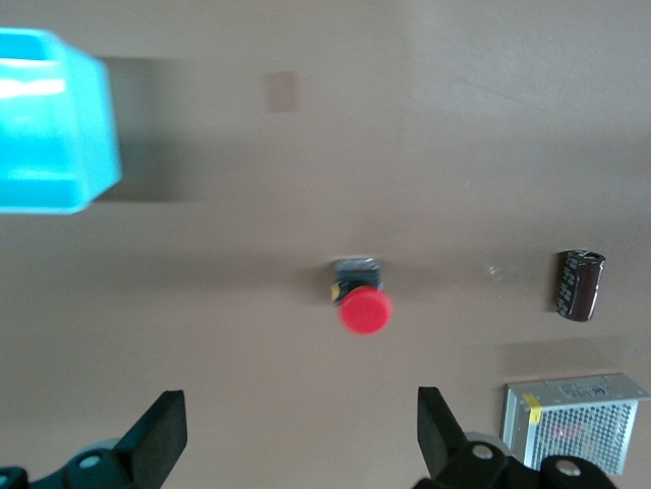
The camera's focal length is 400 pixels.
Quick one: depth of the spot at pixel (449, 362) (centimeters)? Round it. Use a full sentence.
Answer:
Along the camera's viewing axis, the spot at pixel (449, 362) is 40cm out.
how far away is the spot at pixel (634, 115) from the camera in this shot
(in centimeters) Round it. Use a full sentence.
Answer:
The distance from the camera to the spot at pixel (634, 115) is 33cm.
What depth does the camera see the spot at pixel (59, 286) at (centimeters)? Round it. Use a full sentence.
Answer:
The camera sees the spot at pixel (59, 286) at a depth of 35cm.
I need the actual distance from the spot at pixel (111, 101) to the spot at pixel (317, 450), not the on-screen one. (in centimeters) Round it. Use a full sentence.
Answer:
Taking depth into account, the spot at pixel (111, 101) and the spot at pixel (317, 450) are 39cm apart.
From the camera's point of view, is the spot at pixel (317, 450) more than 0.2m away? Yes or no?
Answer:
yes
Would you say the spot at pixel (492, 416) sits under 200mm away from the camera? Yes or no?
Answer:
no
